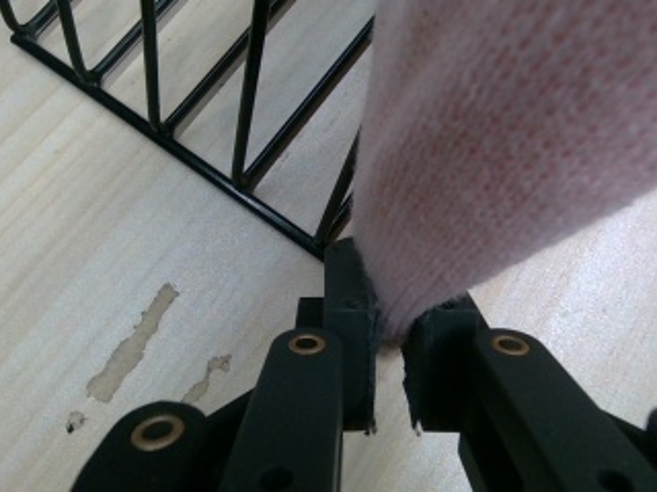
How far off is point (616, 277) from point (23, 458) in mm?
188

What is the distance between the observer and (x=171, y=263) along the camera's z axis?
142mm

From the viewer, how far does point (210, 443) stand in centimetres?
5.8

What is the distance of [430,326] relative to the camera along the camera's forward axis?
0.258 feet

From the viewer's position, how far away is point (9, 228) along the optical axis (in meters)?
0.14

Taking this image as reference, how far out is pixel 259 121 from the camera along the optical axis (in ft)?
0.50

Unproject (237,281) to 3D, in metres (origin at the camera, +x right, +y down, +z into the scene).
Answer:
(-0.028, 0.011, 0.140)

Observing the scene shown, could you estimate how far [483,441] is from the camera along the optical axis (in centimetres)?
6.9

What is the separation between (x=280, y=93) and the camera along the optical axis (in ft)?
0.51

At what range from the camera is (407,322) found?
0.09 meters

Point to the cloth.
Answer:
(545, 134)

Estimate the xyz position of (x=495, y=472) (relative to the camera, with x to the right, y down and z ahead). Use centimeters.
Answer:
(2.5, 3.3, 6.4)

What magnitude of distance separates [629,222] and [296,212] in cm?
10.9

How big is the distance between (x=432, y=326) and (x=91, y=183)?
12.4 cm

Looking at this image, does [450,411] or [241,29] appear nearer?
[450,411]

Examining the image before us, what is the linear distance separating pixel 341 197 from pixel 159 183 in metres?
0.06

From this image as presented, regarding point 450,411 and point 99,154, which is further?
point 99,154
